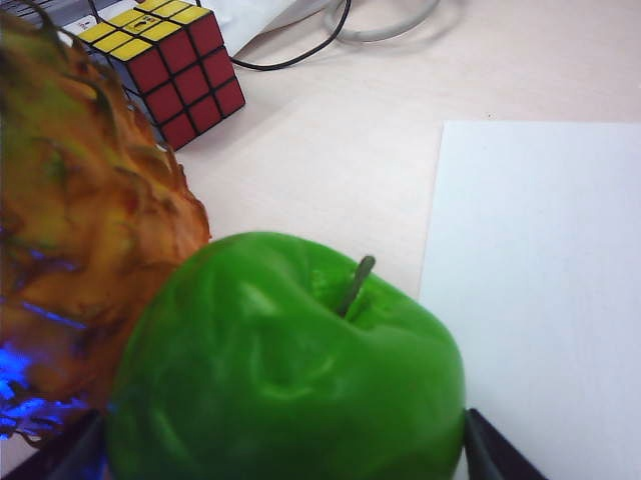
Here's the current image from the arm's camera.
<question>Relative to the claw's center line in the wrist camera, how far up or down is the pineapple at 101,215?</question>
<answer>Up by 3.3 centimeters</answer>
<question>The cube at 163,45 — how much sideways and how much up or down to line up?</question>
<answer>Left by 7.8 centimeters, up by 4.4 centimeters</answer>
<question>is the pineapple at 101,215 left of the jaws</question>
<answer>Yes</answer>
<question>After a 6 centimeters push forward along its pointing axis, is the end effector still shy of the pineapple at 101,215?</question>
<answer>No</answer>
